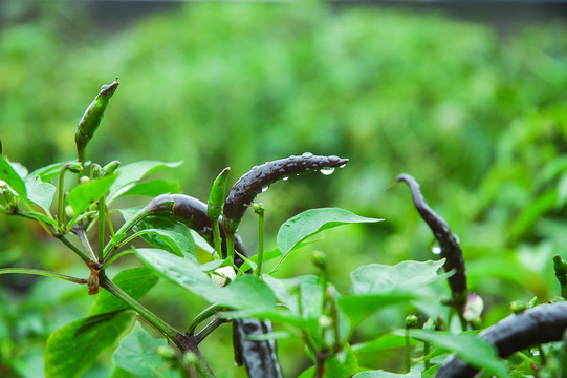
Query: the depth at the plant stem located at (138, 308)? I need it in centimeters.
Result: 28.5 centimeters.
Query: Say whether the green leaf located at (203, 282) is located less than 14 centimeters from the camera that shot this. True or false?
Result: False.
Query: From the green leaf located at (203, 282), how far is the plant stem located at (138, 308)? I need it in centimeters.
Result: 4.6 centimeters.
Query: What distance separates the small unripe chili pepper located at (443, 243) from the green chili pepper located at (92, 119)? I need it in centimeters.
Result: 14.7 centimeters.
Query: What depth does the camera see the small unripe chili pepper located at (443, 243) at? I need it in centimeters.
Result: 32.4 centimeters.
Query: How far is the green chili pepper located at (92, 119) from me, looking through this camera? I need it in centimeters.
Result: 29.6 centimeters.
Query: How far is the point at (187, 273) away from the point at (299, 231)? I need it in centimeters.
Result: 5.5 centimeters.
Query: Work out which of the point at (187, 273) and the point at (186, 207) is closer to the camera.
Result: The point at (187, 273).
